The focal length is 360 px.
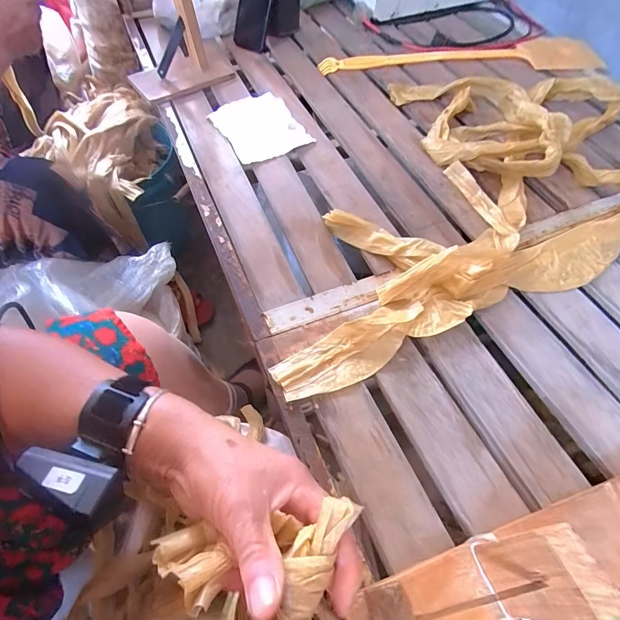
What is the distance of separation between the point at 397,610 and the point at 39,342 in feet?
1.06

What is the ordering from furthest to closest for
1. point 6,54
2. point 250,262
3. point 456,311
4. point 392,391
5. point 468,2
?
point 468,2 → point 6,54 → point 250,262 → point 456,311 → point 392,391

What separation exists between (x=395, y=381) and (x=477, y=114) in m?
0.54

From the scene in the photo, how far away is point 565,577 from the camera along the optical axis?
0.20m

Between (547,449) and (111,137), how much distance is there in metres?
0.83

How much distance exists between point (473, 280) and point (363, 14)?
0.68 m

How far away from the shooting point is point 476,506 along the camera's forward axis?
0.32 m

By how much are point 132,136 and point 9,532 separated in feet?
2.36

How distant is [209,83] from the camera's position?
2.106 ft

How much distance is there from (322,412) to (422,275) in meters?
0.20

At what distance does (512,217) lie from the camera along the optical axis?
51.9 centimetres

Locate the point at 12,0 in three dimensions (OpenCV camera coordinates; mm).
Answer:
(-383, -397, 437)

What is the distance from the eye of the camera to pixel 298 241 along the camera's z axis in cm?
49.7

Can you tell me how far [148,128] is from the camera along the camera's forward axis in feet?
2.44

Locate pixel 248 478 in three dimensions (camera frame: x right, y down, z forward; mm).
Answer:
(-38, 102, 213)

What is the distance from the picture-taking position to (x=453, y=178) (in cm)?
56.6

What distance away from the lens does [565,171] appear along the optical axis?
0.58 m

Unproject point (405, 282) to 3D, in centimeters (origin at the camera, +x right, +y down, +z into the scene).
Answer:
(10.8, -3.0, 43.8)

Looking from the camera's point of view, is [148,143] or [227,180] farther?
[148,143]

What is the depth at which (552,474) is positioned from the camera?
1.129ft

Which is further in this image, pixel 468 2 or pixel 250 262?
pixel 468 2

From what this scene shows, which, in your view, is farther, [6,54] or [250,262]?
[6,54]

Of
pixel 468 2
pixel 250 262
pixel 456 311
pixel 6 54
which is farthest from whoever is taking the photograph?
pixel 468 2
